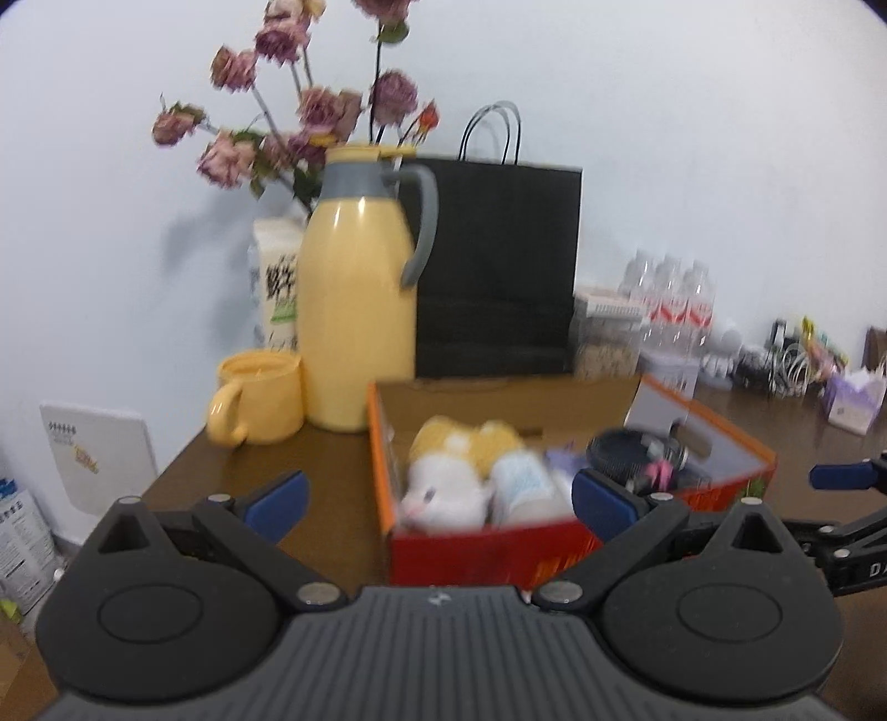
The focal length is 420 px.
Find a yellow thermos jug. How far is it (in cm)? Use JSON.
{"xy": [361, 269], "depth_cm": 40.3}
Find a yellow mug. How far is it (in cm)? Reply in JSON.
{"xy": [256, 401], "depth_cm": 39.4}
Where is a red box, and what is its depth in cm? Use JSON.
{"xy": [552, 411], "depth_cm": 45.7}
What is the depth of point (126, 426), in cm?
72.3
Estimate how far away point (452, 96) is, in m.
0.56
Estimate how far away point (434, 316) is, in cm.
57.0
